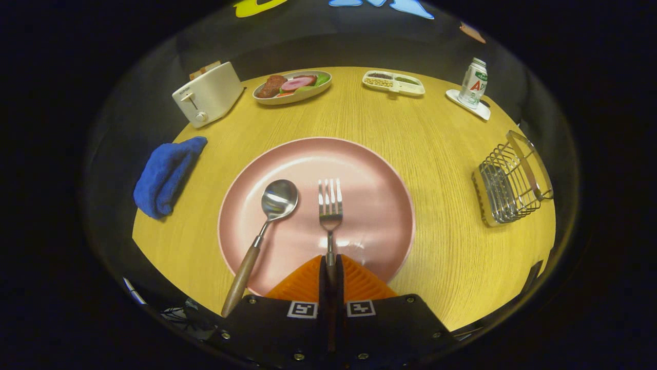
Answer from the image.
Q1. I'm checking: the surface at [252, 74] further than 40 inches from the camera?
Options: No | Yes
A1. No

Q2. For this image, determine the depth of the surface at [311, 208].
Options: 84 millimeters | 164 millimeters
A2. 164 millimeters

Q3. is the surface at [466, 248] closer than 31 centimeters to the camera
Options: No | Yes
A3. Yes

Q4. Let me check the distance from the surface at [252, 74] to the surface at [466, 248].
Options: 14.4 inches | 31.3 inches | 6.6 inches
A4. 31.3 inches

